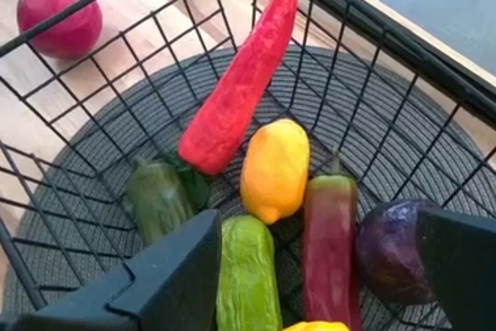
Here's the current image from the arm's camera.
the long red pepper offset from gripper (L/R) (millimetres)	39 to the left
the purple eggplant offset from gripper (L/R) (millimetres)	51 to the right
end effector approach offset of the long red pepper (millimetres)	192
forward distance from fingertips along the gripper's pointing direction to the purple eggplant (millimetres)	118
